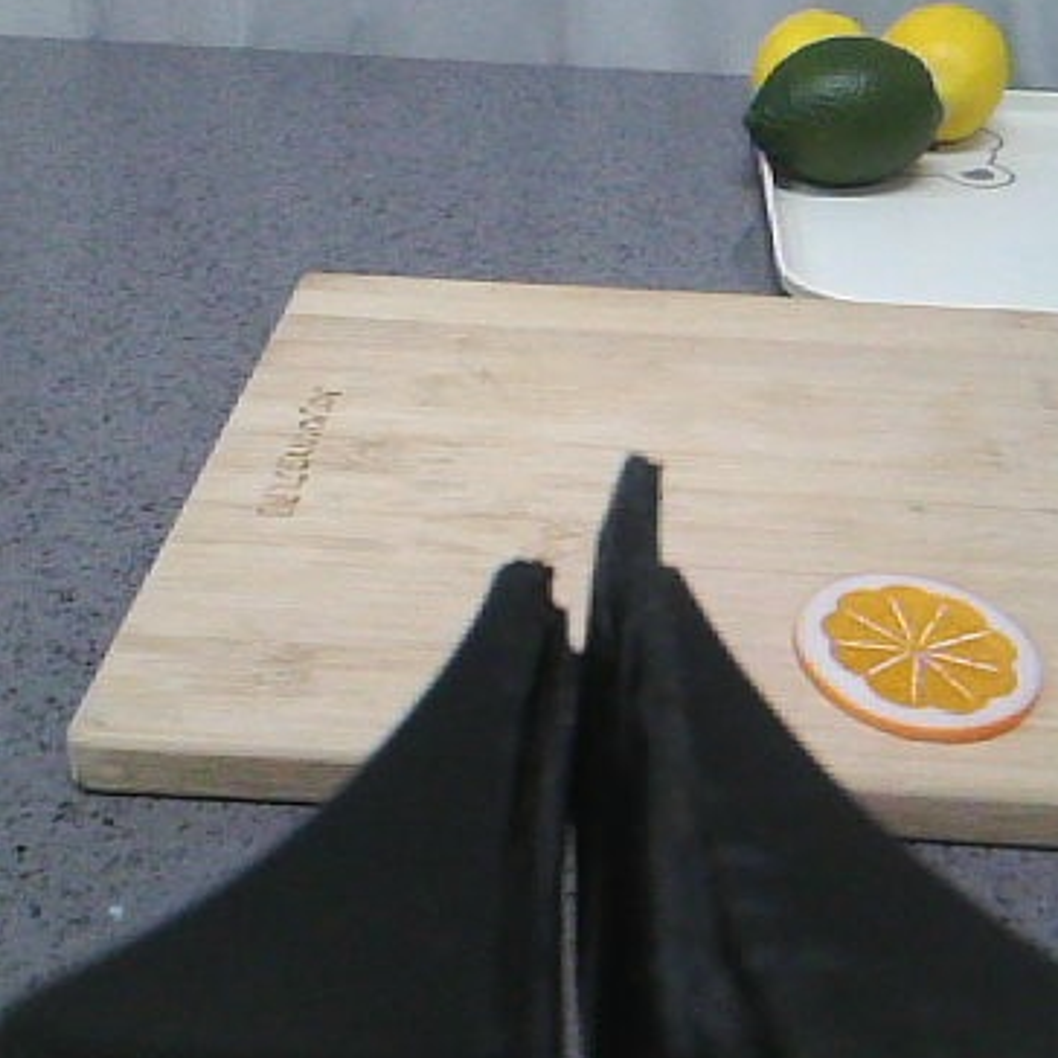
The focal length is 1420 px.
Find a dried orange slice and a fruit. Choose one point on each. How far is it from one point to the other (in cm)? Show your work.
Dried orange slice: at (914, 655), depth ≈ 34.4 cm
Fruit: at (844, 114), depth ≈ 62.4 cm
Offset across the image ≈ 17.8 cm
Depth offset = 62.4 - 34.4 = 28.0 cm
Distance = sqrt(offset across the image^2 + depth offset^2) = sqrt(17.8^2 + 28.0^2) = 33.2 cm
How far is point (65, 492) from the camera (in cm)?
42.4
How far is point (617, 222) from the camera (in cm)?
62.1
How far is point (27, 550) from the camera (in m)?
0.399
